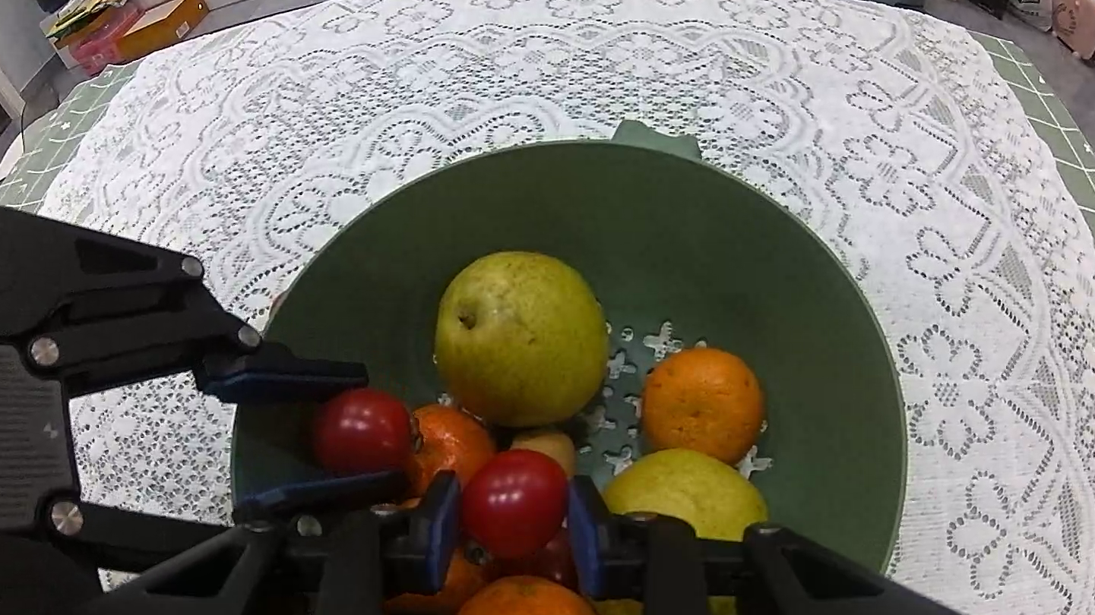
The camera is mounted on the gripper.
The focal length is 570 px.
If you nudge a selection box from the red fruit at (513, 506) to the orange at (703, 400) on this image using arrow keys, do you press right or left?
right
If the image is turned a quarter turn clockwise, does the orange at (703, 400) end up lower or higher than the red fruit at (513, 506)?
lower
